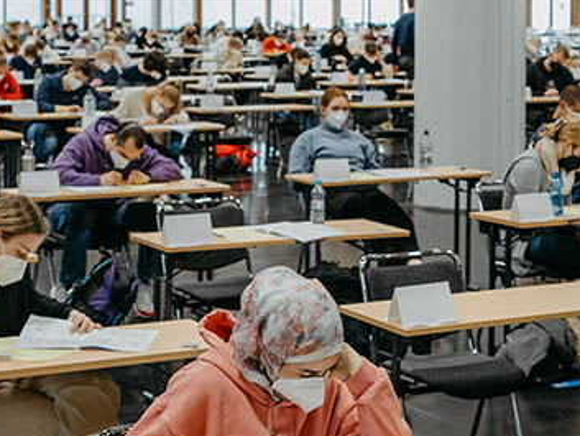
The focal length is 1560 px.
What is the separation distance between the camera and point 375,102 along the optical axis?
1613 centimetres

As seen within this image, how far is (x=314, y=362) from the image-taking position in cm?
350

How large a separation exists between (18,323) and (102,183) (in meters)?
3.87

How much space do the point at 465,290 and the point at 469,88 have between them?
21.3 feet

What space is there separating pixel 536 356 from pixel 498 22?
6304 millimetres

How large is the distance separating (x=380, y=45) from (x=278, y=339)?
71.4 feet

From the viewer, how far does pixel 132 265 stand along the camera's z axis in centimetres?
948

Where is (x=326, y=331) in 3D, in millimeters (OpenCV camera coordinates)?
(79, 250, 3464)

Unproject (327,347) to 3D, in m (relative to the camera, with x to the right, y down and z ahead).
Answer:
(0.08, 0.29, 3.47)

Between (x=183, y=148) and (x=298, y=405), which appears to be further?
(x=183, y=148)

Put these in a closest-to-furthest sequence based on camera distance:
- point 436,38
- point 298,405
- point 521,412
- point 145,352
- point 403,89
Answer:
point 298,405 < point 145,352 < point 521,412 < point 436,38 < point 403,89

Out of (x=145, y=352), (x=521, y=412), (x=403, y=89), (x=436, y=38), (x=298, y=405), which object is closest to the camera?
(x=298, y=405)

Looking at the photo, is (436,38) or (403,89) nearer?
(436,38)

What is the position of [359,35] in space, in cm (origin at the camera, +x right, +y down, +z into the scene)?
(127, -337, 2891)

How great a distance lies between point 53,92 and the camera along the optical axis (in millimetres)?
14867

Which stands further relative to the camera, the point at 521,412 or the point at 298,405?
the point at 521,412

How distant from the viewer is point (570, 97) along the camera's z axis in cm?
966

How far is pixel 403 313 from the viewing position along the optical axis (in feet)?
18.6

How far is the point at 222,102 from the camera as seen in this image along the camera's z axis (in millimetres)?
15969

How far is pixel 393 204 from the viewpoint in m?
9.66

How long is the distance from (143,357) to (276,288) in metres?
1.62

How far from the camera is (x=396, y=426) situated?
12.0 feet

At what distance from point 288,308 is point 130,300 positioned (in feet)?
13.3
